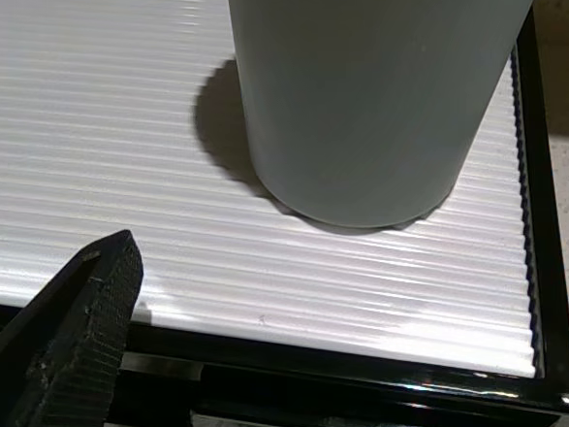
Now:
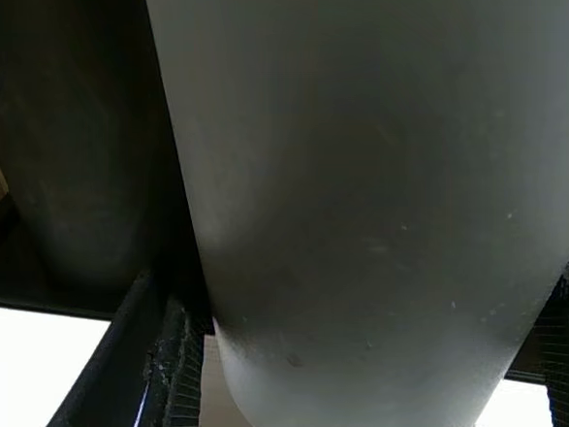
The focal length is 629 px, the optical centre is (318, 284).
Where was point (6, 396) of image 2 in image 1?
[58, 31]
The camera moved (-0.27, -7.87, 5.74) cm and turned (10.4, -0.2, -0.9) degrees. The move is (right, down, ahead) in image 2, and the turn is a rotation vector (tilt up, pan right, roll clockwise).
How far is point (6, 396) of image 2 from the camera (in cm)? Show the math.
Same point in image 1: (58, 31)
Lens distortion: small
Without the rotation = (58, 31) rotated by (-10.4, 0.2, 0.9) degrees = (77, 152)
Parallax in y = 152 - 396 = -244 px
Pixels from centre = 152 - 284 = -132 px
Depth = (focal length * move down - pixels from centre * move ahead) / parallax = (629 * (-7.87) - (-132) * 5.74) / (-244) = (-4950.23 - (-757.68)) / (-244) = -4192.55 / (-244) = 17.2 cm
